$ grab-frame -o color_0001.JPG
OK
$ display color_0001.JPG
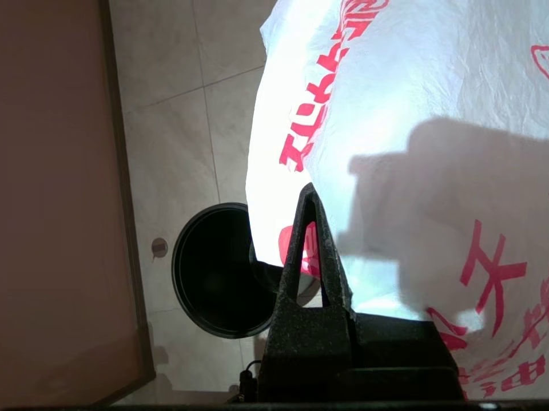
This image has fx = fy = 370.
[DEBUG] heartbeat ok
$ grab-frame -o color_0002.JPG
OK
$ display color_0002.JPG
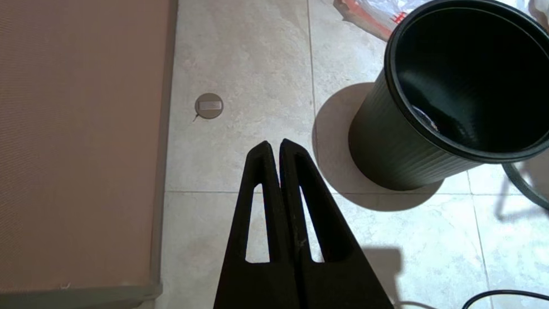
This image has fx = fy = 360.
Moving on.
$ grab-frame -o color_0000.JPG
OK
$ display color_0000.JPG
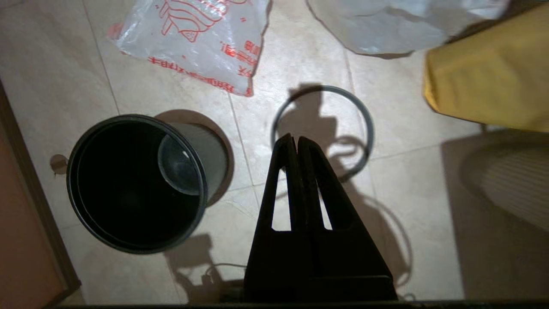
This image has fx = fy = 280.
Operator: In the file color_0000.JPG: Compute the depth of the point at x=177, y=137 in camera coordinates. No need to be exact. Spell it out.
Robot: Eighteen inches.
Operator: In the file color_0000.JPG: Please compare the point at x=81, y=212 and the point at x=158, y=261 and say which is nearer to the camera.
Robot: The point at x=81, y=212.
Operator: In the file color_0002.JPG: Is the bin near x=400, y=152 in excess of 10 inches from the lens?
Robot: Yep.
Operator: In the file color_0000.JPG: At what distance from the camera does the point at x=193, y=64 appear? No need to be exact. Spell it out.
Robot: Twenty-four inches.
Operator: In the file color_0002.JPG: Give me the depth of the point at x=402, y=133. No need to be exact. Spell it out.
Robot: Twenty-one inches.
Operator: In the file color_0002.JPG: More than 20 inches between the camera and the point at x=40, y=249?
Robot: Nope.
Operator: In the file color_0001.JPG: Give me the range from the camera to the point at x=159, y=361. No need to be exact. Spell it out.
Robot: Forty-three inches.
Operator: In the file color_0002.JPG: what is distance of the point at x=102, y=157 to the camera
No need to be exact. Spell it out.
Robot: Sixteen inches.
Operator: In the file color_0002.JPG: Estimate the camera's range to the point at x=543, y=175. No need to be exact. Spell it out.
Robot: Thirty-two inches.
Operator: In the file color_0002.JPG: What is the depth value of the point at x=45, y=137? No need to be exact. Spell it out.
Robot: Eleven inches.
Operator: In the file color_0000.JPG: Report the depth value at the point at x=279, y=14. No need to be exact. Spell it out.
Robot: Twenty-six inches.
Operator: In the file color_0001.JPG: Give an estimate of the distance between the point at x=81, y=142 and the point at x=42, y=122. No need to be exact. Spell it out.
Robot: Four inches.
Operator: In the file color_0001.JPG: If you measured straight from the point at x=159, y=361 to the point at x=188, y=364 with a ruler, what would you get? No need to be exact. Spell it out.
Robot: Four inches.
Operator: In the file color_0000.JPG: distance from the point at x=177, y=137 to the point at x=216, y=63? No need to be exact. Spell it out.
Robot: Nine inches.
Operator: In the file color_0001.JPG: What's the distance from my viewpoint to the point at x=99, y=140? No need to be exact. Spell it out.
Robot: Forty-three inches.
